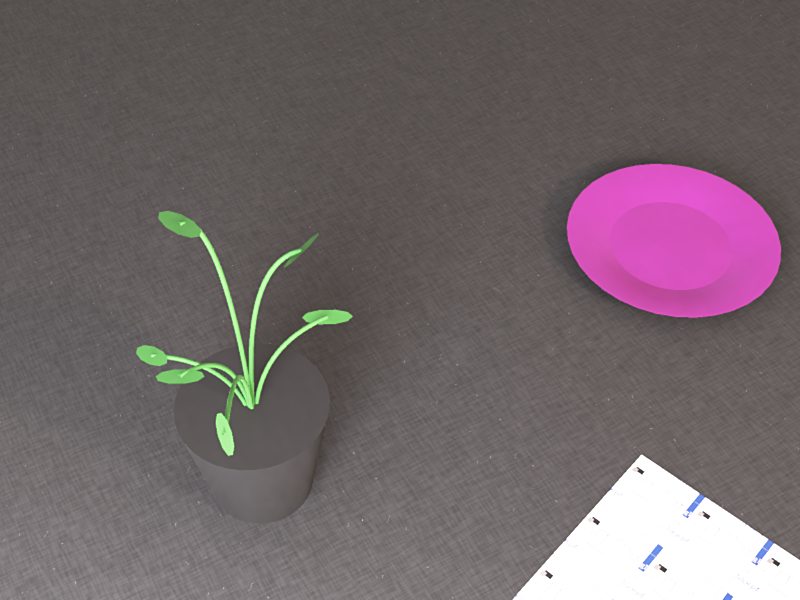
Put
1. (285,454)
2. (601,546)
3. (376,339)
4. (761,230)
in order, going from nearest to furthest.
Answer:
1. (285,454)
2. (601,546)
3. (376,339)
4. (761,230)

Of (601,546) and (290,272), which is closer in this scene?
(601,546)

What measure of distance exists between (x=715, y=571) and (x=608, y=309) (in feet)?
1.112

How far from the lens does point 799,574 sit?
1158mm

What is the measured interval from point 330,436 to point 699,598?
15.86 inches

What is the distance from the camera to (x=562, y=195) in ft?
4.914

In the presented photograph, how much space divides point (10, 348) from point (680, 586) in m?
0.759

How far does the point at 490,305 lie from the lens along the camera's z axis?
137.8cm

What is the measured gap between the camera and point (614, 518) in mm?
1196

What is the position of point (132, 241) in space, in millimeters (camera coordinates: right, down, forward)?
(-322, -70, 1439)

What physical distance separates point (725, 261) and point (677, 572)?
1.387ft

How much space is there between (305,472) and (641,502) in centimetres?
34.4

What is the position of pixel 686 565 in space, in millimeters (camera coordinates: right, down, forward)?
(278, 258, 1163)

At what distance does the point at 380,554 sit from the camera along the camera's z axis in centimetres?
116.8

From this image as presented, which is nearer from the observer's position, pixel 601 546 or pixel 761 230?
pixel 601 546

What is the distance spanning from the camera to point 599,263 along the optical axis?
140.6 cm

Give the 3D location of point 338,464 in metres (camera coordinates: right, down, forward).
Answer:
(-0.063, 0.170, 1.235)

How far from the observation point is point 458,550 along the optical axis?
3.845 feet

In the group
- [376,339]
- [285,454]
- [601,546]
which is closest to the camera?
[285,454]

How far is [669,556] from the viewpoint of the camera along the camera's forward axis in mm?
1169

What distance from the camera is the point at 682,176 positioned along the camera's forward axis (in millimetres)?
1500

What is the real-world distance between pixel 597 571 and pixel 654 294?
0.362 metres
